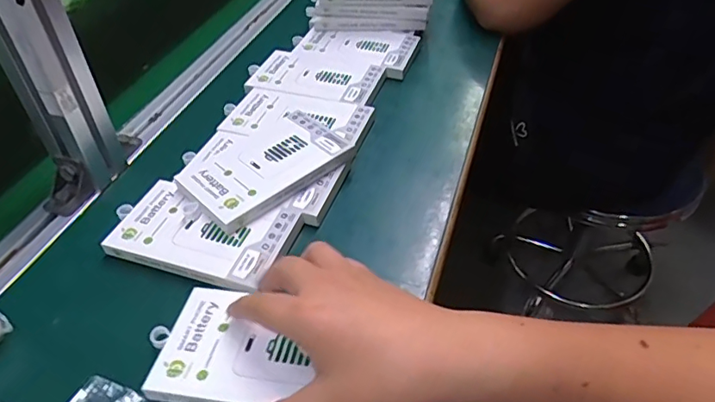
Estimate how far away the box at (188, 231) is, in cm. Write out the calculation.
Edges: (117, 223), (286, 251)
True size ≈ 13.3 cm
Size in the image = √((286 − 117)² + (251 − 223)²) = 171 px
Focal length ≈ 530 px
Depth = focal length × true size / size in the image = 530 × 13.3 / 171 = 41.2 cm
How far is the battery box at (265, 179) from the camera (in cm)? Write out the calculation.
Edges: (201, 205), (325, 125)
True size ≈ 12.6 cm
Size in the image = √((325 − 201)² + (205 − 125)²) = 148 px
Depth = focal length × true size / size in the image = 530 × 12.6 / 148 = 45.1 cm
